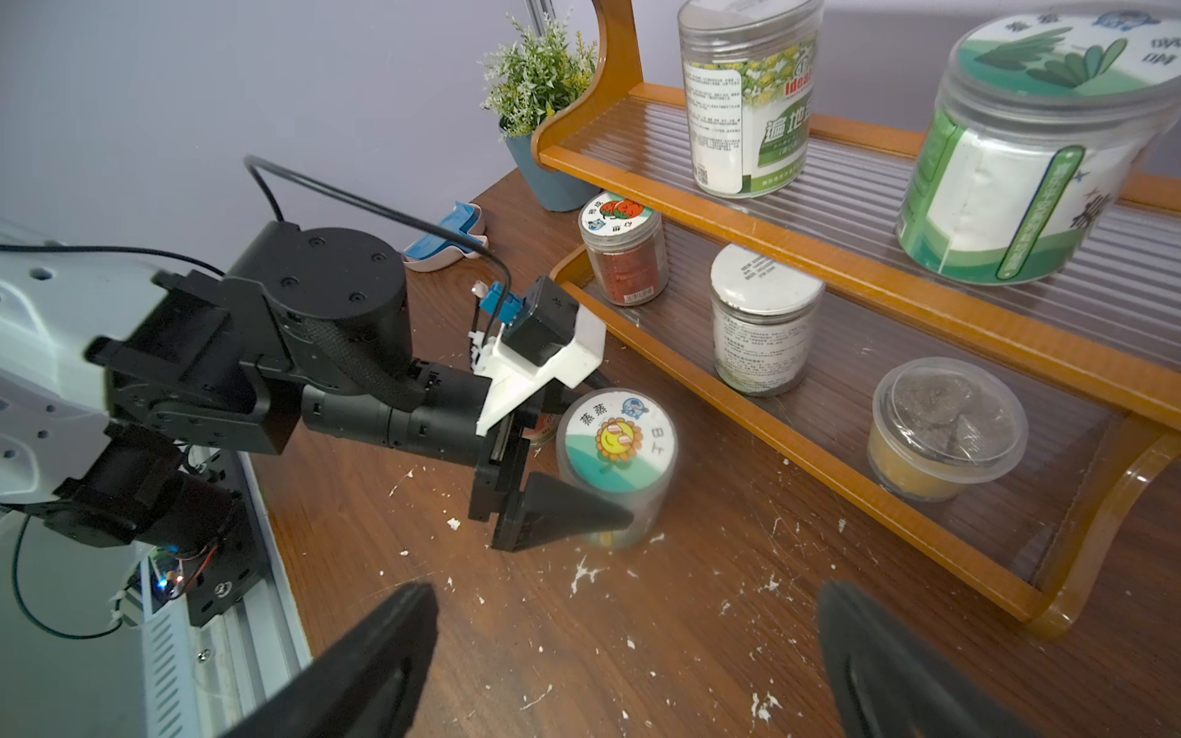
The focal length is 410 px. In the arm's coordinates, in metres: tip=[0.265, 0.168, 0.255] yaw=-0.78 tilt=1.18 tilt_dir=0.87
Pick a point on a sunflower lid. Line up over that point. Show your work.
Sunflower lid: at (616, 441)
Going straight down, the gripper lands at: (684, 702)
Error right in the picture ≈ -0.025 m
Error up in the picture ≈ 0.129 m
Picture right, in the arm's axes = (cos(yaw), sin(yaw)) = (cos(-0.78), sin(-0.78)) = (0.711, -0.703)
Picture up, in the arm's axes = (-sin(yaw), cos(yaw)) = (0.703, 0.711)
Move = error right · picture right + error up · picture up = -0.025 · (0.711, -0.703) + 0.129 · (0.703, 0.711) = (0.073, 0.109) m
New position = tip + move = (0.265, 0.168) + (0.073, 0.109) = (0.338, 0.277) m
Distance to move = √(0.073² + 0.109²) = 0.131 m
Lined up before the move (within 0.02 m)? 0.131 ≥ 0.02, so no
